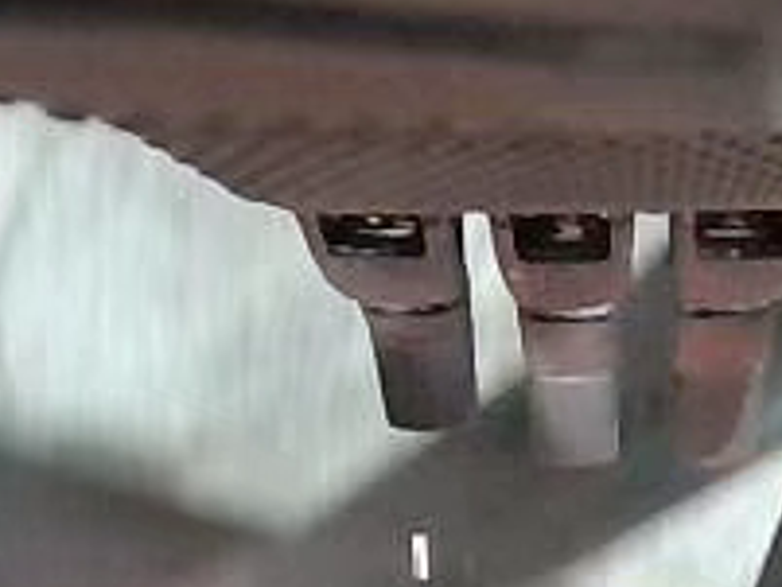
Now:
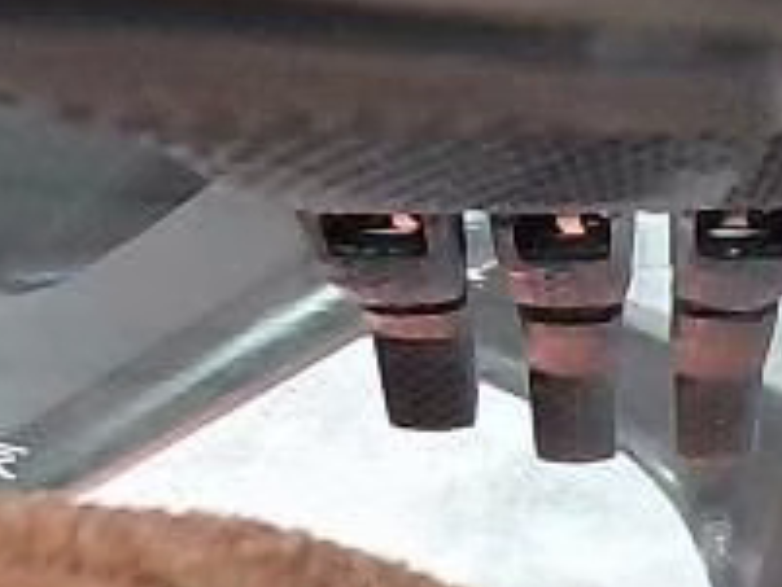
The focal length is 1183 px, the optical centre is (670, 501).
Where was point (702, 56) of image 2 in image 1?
on the gripper
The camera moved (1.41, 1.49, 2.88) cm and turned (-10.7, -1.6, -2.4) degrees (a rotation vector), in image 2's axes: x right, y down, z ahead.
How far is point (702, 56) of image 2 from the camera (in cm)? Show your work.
Same point in image 1: it moves with the camera, so can't triangulate
Depth by eye: about 6.0 cm
